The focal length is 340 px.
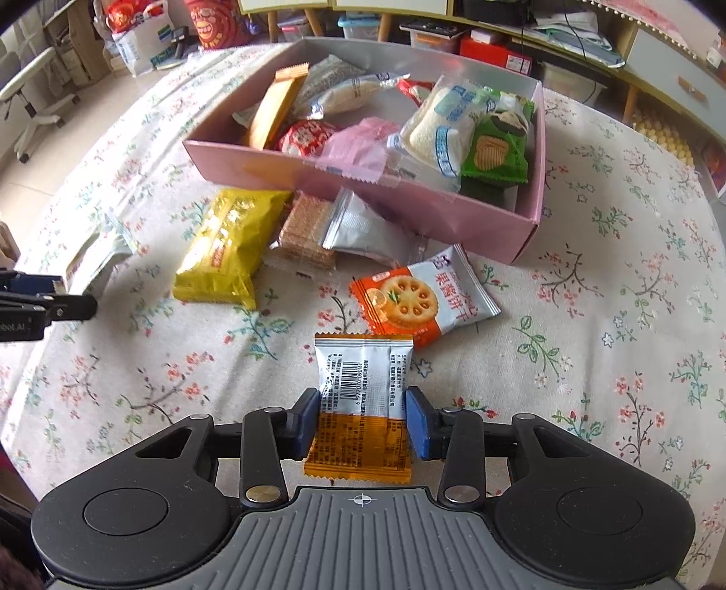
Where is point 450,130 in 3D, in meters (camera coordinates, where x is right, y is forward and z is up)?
(0.048, 0.166, 0.102)

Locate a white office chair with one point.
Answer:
(27,74)

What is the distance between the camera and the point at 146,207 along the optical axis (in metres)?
0.242

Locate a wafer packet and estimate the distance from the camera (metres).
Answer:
[305,232], 0.192 metres

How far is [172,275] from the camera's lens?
0.211 meters

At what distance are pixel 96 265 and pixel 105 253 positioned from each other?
0.011 metres

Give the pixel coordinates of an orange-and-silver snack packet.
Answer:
[363,399]

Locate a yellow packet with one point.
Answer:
(228, 250)

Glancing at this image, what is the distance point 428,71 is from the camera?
26.9 centimetres

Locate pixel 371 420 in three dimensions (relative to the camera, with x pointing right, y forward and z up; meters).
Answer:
(0.003, 0.132, -0.043)

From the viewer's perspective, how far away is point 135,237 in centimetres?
23.0

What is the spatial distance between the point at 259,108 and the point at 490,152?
179 millimetres

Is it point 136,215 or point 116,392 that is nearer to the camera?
point 116,392

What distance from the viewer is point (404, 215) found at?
0.651 feet

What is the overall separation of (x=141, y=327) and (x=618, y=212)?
382 mm

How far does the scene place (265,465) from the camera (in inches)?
2.62

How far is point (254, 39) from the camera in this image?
3.345 feet

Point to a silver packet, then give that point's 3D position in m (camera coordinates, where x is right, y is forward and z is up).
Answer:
(366, 232), at (0.001, 0.189, 0.046)

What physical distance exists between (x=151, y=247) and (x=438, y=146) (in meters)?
0.218

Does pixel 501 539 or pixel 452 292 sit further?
pixel 452 292

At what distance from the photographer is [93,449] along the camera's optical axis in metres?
0.163

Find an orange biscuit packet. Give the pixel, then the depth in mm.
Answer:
[422, 297], 185 mm

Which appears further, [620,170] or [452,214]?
[620,170]
